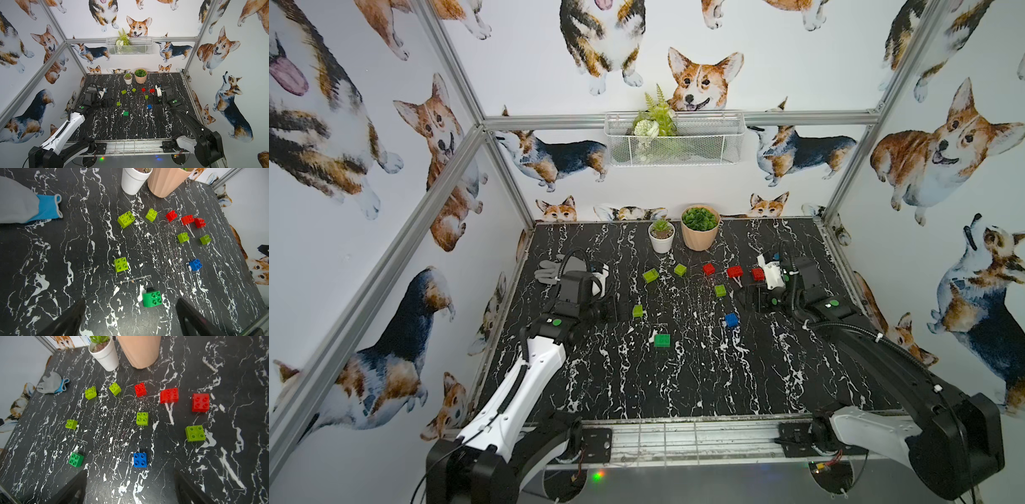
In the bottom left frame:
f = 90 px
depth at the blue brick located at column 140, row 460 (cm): 23.6
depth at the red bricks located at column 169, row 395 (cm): 25.9
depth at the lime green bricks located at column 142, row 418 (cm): 26.6
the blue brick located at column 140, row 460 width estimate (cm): 3.4
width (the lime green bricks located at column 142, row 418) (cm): 3.4
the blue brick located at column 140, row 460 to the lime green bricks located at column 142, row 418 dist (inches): 4.0
